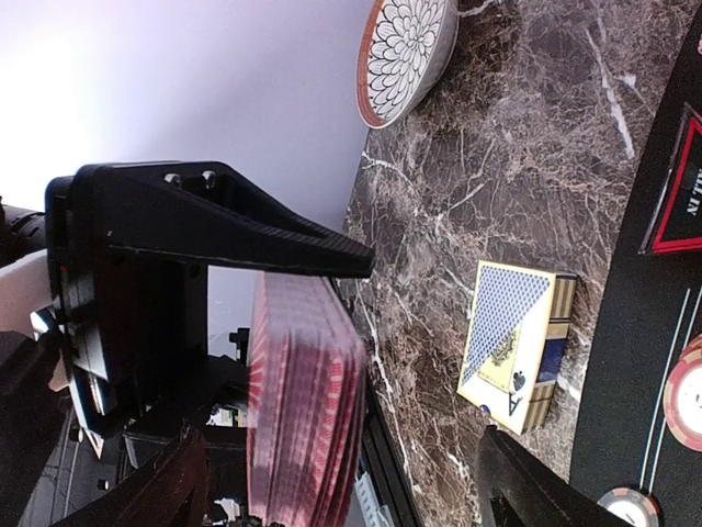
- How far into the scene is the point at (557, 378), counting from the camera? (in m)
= 0.178
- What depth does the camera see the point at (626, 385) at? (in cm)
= 13.3
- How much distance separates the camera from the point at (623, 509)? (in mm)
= 114
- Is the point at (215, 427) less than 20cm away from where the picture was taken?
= Yep
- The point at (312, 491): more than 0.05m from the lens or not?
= Yep
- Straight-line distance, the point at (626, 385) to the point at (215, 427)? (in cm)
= 17.8
